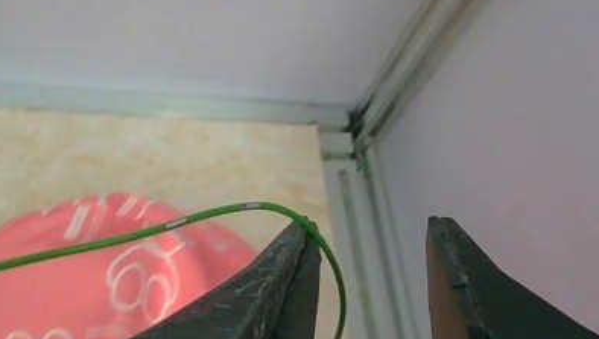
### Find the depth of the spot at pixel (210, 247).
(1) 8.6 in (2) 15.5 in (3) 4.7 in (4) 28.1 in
2

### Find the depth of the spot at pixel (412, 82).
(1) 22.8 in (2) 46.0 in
1

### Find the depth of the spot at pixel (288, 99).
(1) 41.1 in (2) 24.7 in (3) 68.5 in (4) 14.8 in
2

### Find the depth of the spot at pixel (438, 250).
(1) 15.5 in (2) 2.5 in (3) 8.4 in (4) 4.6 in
4

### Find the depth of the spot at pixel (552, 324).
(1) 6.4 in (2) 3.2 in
2

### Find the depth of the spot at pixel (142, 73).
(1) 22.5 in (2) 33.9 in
1

